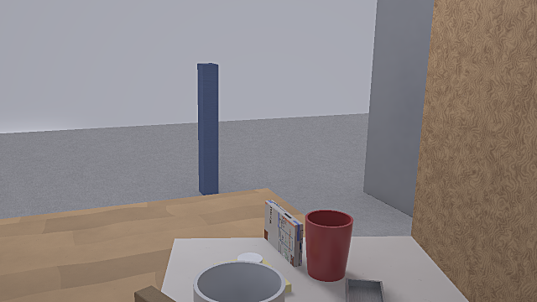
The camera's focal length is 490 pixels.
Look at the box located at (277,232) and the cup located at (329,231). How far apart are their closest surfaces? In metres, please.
0.005 m
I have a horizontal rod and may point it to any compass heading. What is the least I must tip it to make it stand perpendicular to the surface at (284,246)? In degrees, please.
0 degrees
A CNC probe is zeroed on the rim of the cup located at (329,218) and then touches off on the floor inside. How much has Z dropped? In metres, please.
0.063 m
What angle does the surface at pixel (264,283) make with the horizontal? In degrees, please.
89 degrees
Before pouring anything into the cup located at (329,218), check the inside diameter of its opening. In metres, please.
0.051 m
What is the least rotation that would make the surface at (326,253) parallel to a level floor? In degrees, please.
85 degrees
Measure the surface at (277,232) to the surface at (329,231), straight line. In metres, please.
0.108 m
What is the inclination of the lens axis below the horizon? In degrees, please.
14 degrees
